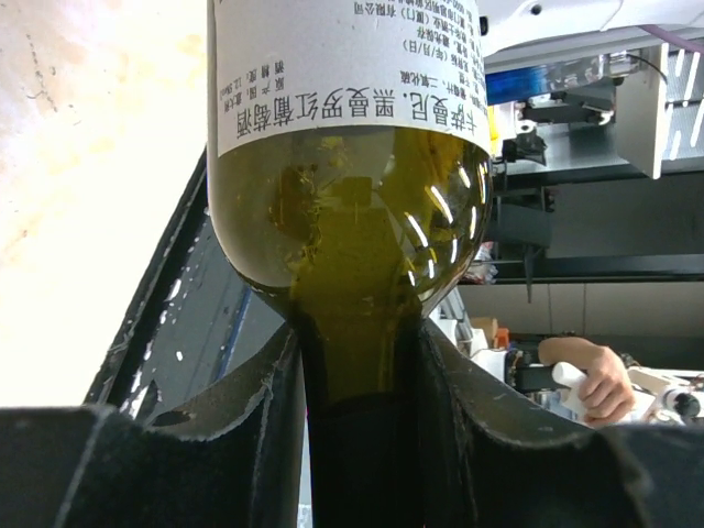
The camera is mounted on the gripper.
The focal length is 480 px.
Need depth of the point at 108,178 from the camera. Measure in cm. 24.5 cm
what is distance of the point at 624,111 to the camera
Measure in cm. 105.8 cm
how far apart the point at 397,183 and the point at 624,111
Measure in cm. 118.3 cm
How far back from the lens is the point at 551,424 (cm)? 6.8 cm
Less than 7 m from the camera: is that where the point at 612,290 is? yes
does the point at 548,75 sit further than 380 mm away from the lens yes
